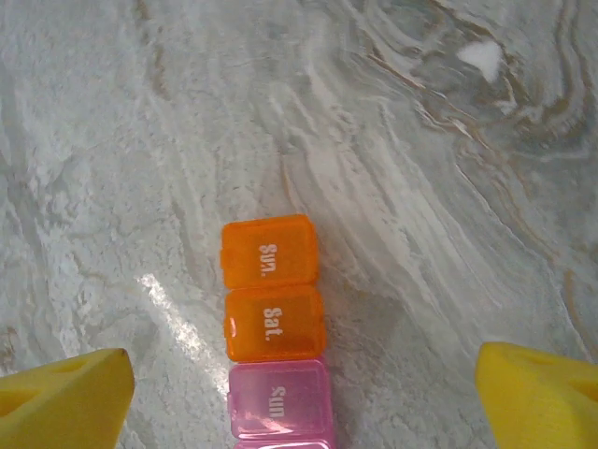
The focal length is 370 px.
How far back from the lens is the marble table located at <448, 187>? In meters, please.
0.166
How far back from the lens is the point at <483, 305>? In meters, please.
0.155
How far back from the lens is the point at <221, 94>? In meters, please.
0.194
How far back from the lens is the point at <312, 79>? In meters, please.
0.187
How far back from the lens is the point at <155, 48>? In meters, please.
0.206
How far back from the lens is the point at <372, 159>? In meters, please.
0.174
